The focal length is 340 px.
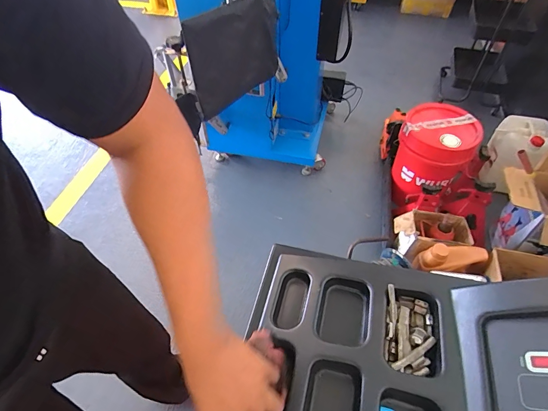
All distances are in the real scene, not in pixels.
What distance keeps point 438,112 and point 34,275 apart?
146.8 cm

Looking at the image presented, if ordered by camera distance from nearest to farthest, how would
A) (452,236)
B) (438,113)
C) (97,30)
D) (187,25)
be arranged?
1. (97,30)
2. (187,25)
3. (452,236)
4. (438,113)

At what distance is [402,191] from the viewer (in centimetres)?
148.2

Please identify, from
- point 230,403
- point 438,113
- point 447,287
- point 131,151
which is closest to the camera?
point 131,151

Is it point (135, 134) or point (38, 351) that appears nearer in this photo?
point (135, 134)

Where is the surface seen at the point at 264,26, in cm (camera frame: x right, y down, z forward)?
(-2.9, -54.5, 103.5)

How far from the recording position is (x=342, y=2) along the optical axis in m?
1.261

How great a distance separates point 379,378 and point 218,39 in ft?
2.973

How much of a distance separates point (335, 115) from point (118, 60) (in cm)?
185.4

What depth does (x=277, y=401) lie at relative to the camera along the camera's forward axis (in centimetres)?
40.7

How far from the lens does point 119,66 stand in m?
0.268

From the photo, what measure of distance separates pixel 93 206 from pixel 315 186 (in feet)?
3.561

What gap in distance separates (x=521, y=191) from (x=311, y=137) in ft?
2.949

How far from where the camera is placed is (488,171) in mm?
1569

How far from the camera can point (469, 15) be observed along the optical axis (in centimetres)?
194.1

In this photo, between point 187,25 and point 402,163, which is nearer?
point 187,25

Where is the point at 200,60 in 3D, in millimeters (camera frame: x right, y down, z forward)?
(-205, -408, 955)

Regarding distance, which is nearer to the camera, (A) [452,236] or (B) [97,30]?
(B) [97,30]

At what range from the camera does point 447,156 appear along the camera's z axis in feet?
4.276

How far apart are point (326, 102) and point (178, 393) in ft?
4.985

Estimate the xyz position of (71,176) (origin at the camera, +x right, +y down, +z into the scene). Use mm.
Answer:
(-331, -47, 556)

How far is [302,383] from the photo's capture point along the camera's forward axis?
1.485 ft

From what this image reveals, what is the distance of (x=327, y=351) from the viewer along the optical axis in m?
0.462
